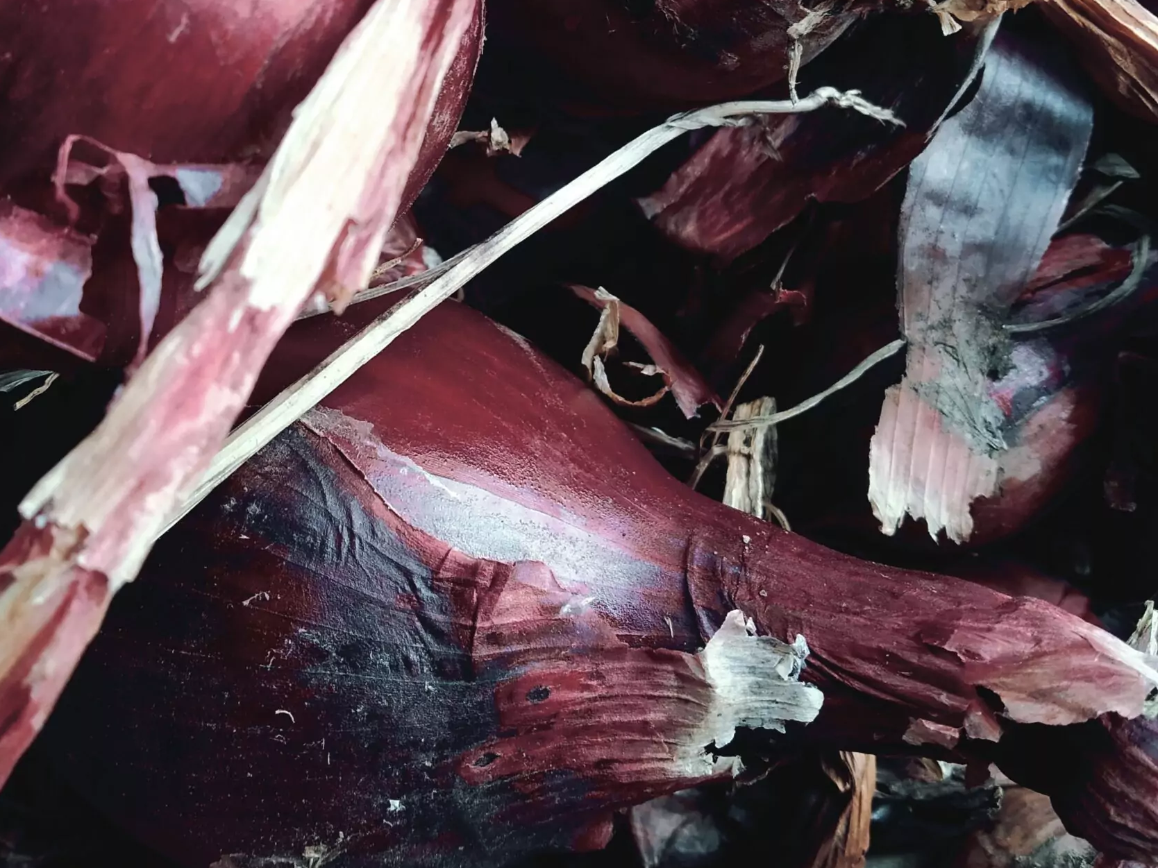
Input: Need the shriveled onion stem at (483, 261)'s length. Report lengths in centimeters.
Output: 8.2 cm
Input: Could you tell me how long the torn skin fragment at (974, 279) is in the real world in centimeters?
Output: 5.9 cm
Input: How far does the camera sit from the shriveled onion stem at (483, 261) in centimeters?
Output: 16.9 cm
